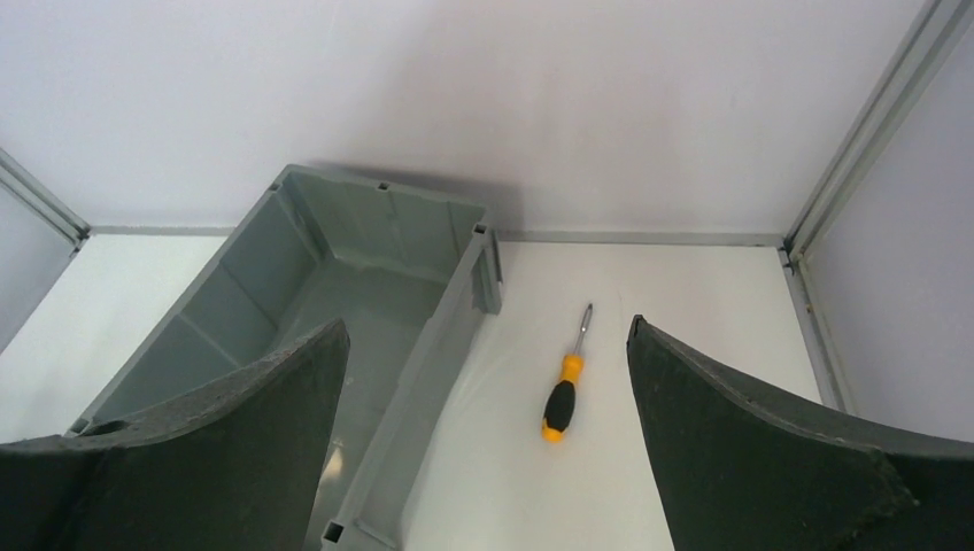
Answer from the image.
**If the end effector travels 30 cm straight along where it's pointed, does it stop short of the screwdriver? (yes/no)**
no

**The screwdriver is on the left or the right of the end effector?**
right

